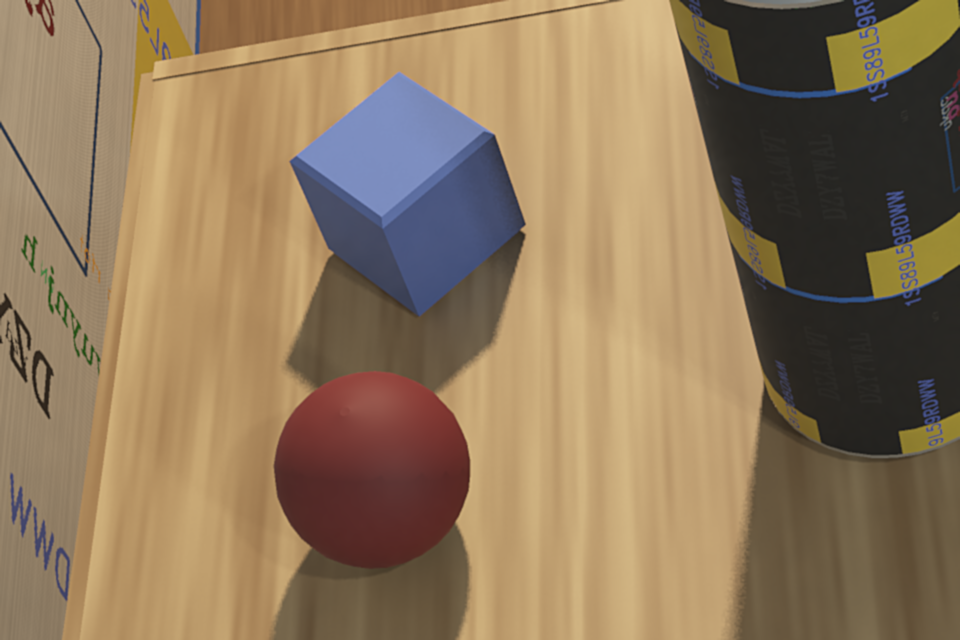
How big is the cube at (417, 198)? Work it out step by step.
Physical span ≈ 4.4 cm
Endpoints: (346, 115), (475, 266)
Span in the image = √((475 − 346)² + (266 − 115)²) = 199 px
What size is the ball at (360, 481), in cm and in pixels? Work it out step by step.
Physical span ≈ 3.9 cm
Endpoints: (302, 539), (441, 401)
Span in the image = √((441 − 302)² + (539 − 401)²) = 196 px
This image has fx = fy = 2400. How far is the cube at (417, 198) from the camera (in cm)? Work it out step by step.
Distance from the camera = focal length × physical span ÷ span in the image = 2400 × 4.4 ÷ 199 = 53.1 cm
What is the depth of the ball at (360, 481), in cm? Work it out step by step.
Distance from the camera = focal length × physical span ÷ span in the image = 2400 × 3.9 ÷ 196 = 47.8 cm
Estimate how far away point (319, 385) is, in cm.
52.9
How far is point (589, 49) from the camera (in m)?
0.575
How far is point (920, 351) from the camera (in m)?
0.451
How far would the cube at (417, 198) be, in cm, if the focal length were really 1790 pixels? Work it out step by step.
Distance from the camera = focal length × physical span ÷ span in the image = 1790 × 4.4 ÷ 199 = 39.6 cm
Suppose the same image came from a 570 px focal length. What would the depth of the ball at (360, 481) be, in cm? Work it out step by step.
Distance from the camera = focal length × physical span ÷ span in the image = 570 × 3.9 ÷ 196 = 11.3 cm
